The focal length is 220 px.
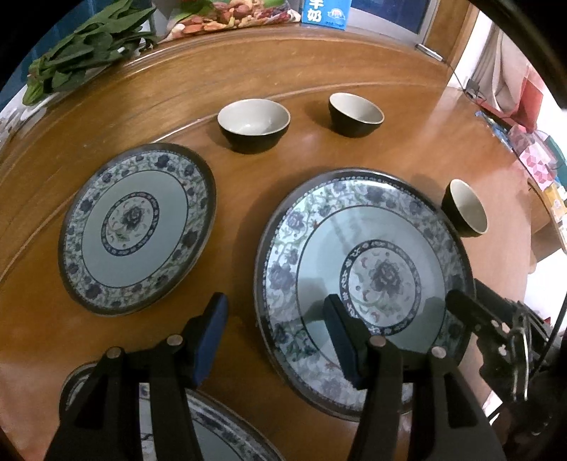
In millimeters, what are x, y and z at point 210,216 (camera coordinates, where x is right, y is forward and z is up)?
(-40, 134, 16)

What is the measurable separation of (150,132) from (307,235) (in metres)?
0.18

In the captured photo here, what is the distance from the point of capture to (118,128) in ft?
0.46

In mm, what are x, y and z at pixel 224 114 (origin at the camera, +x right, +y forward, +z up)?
(-42, 160, 110)

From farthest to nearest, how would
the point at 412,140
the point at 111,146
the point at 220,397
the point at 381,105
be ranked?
the point at 381,105, the point at 412,140, the point at 111,146, the point at 220,397

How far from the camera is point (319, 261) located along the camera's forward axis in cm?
13.6

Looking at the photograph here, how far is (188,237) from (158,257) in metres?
0.03

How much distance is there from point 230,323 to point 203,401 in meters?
0.05

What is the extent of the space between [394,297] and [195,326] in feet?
0.41

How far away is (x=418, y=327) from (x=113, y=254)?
0.744 ft

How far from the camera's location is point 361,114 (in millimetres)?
197

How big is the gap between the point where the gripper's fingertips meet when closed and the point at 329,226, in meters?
0.06

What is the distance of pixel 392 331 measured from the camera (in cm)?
12.0

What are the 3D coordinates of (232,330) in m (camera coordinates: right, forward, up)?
(-0.025, 0.121, -0.053)

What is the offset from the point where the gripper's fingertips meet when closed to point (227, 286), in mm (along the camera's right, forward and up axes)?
(-29, 1, 7)

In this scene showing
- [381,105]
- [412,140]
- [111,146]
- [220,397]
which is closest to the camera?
[220,397]

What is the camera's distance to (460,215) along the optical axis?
0.13m

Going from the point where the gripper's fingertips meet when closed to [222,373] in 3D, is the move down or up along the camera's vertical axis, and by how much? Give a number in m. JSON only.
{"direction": "down", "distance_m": 0.043}

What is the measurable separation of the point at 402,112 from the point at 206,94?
28.1 cm

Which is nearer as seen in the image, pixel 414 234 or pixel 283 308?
pixel 283 308

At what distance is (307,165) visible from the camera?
0.18 metres

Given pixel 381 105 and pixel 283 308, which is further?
pixel 381 105

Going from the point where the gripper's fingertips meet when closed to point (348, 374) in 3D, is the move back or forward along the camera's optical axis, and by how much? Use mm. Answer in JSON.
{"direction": "back", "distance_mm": 61}

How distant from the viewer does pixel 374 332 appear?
119 millimetres

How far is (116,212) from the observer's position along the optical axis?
14.4 centimetres

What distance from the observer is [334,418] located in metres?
0.10

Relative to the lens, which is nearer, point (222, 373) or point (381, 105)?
point (222, 373)
